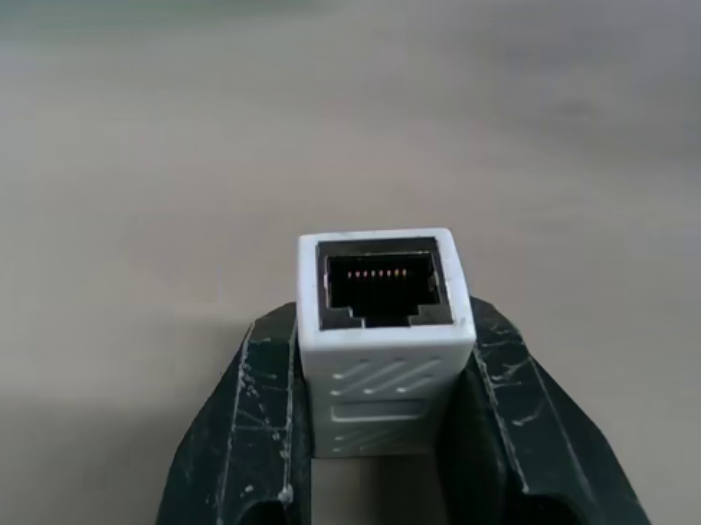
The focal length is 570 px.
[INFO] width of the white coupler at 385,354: 0.8 inches.
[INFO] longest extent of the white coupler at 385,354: 1.3 inches.
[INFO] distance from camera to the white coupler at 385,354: 2.7 inches.
